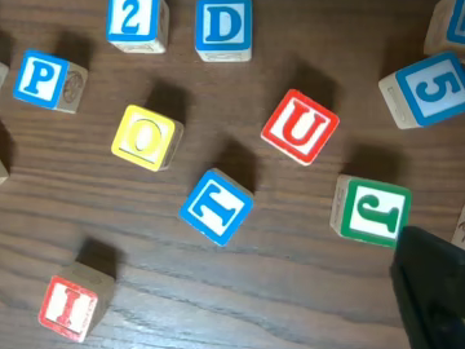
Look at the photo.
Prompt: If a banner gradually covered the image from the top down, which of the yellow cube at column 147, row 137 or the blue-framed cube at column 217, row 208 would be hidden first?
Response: the yellow cube

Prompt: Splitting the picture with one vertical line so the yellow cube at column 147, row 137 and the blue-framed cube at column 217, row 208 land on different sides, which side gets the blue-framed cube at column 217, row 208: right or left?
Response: right

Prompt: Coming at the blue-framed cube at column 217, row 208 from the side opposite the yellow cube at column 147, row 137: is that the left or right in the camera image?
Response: right

